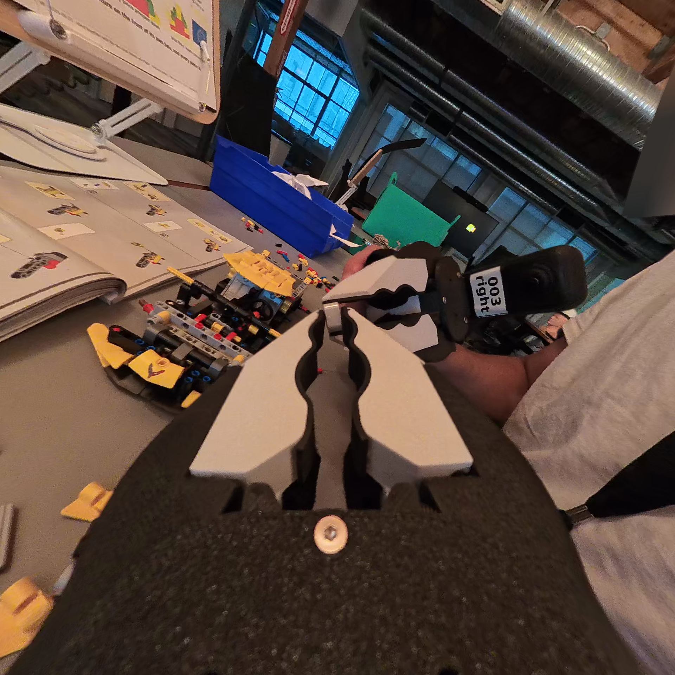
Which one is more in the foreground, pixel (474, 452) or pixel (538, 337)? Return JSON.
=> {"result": "pixel (474, 452)"}
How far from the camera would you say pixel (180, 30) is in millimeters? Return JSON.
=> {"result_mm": 385}
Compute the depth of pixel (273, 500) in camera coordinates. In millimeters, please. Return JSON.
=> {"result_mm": 58}
